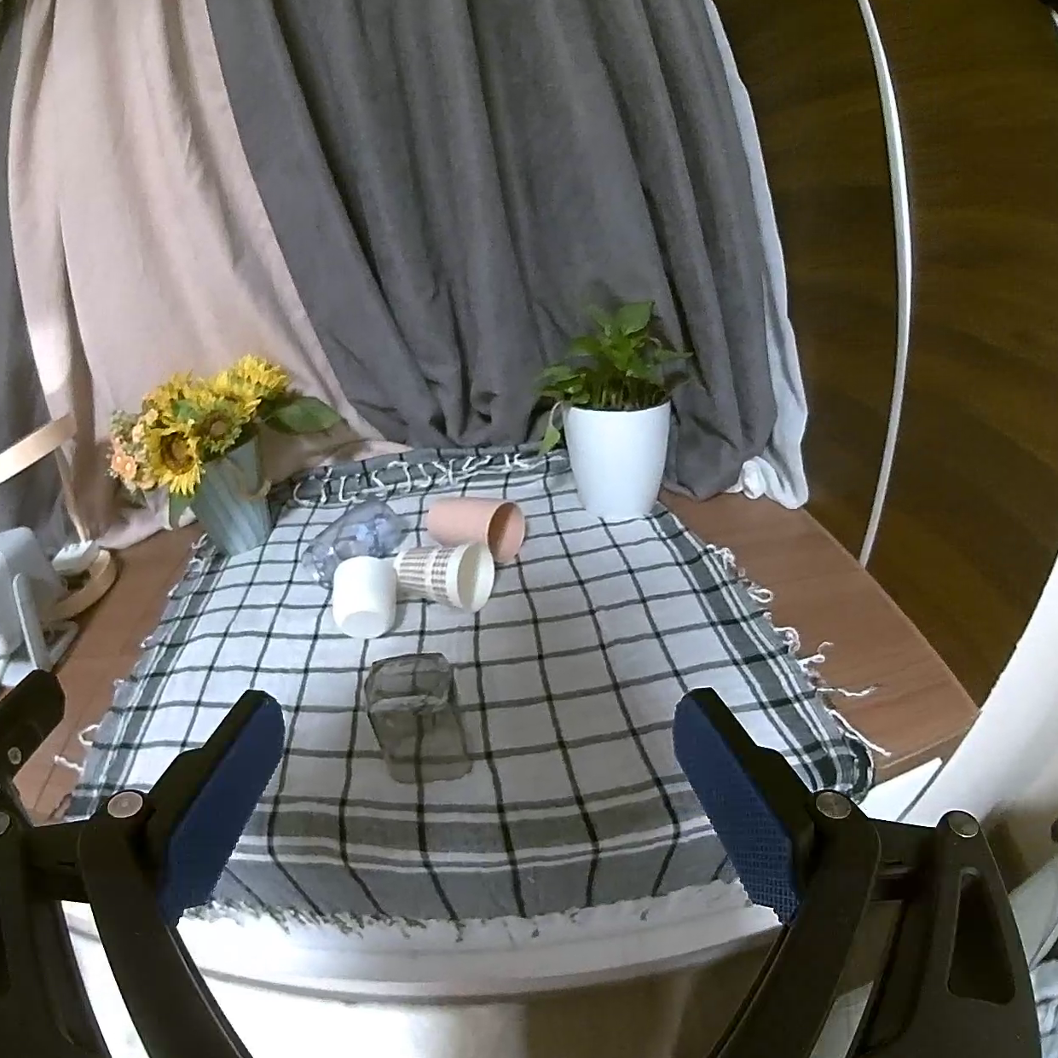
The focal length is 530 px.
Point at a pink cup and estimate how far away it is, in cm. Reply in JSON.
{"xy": [495, 523], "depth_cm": 63.4}
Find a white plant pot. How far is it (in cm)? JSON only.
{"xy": [619, 450], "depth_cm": 60.5}
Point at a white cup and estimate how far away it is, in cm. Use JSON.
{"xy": [363, 581], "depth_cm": 51.6}
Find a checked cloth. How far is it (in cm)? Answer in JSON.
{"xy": [576, 807], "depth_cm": 34.0}
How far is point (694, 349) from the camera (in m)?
0.610
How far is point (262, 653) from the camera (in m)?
0.529
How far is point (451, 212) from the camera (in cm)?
61.4
